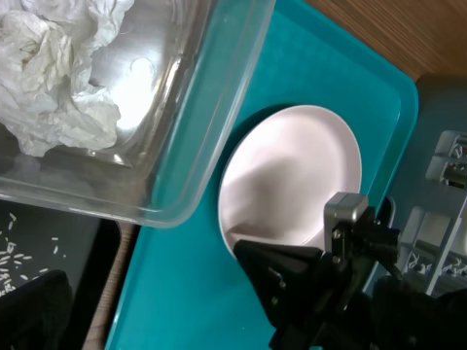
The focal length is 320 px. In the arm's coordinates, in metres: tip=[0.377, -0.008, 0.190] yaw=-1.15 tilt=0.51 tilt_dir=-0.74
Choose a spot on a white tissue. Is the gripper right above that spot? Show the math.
White tissue: at (28, 40)
Where the gripper would land: (115, 161)
Error right in the image ≈ -0.049 m
Error up in the image ≈ 0.083 m
Image right, in the arm's axes = (cos(yaw), sin(yaw)) = (cos(-1.15), sin(-1.15)) = (0.408, -0.913)
Image up, in the arm's axes = (-sin(yaw), cos(yaw)) = (0.913, 0.408)
Move = error right × image right + error up × image up = -0.049 × (0.408, -0.913) + 0.083 × (0.913, 0.408) = (0.056, 0.079) m
Goal = tip + move = (0.377, -0.008) + (0.056, 0.079) = (0.433, 0.071) m
Length of the move = √(0.056² + 0.079²) = 0.097 m
Lined up (within 0.02 m)? 0.097 ≥ 0.02, so no
